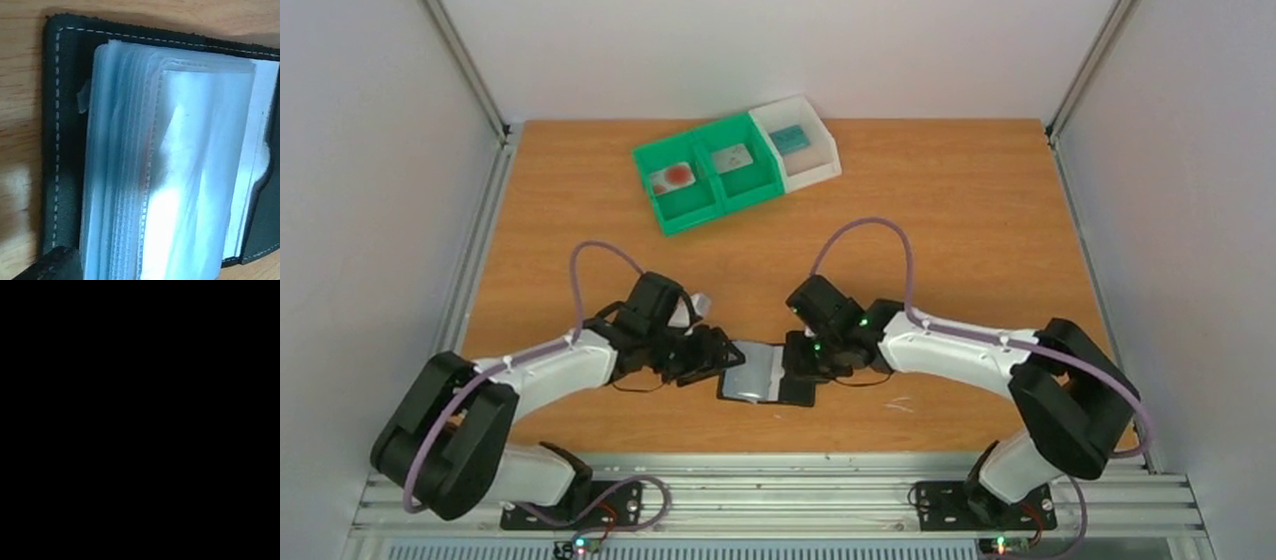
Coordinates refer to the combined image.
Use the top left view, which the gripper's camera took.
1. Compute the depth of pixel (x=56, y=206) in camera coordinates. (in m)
0.108 m.
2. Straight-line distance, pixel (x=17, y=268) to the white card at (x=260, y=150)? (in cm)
10.7 cm.
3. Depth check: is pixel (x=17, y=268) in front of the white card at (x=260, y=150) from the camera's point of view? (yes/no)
Yes.
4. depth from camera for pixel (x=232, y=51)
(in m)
0.136 m.
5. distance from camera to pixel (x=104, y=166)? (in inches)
4.2 in.
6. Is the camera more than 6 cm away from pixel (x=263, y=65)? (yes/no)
Yes.
